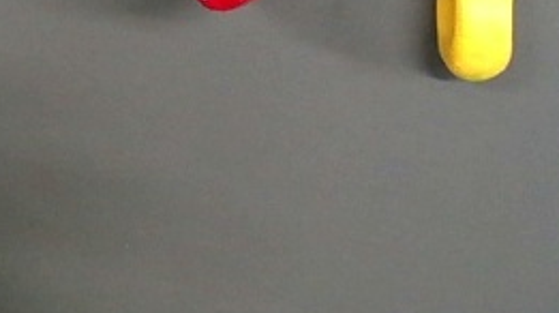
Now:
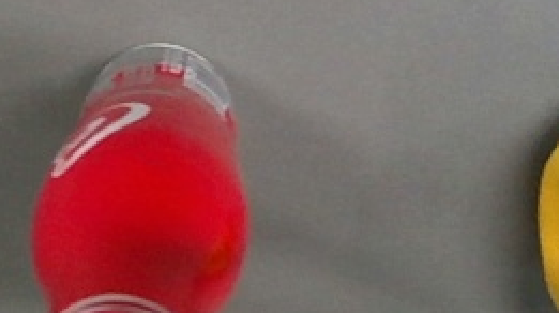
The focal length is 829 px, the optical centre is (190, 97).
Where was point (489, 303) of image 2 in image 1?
[407, 63]
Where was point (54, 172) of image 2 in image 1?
out of view
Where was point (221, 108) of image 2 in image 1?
out of view
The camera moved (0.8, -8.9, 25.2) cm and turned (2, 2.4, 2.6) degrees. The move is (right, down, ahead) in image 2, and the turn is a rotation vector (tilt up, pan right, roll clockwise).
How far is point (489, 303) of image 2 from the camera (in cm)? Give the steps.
Match in image 1: (407, 63)
Lens distortion: small
With the camera's turn undone = (407, 63) rotated by (-2, -2.4, -2.6) degrees = (369, 83)
Disparity in y = 83 - 303 = -220 px
Pixels from centre = 83 - 97 = -14 px
Depth = (focal length * move down - pixels from centre * move ahead) / disparity = (829 * (-8.9) - (-14) * 25.2) / (-220) = (-7378.1 - (-352.8)) / (-220) = -7025.3 / (-220) = 31.9 cm
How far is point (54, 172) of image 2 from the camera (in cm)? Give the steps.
Match in image 1: out of view, so can't triangulate
Depth by eye: about 18.9 cm
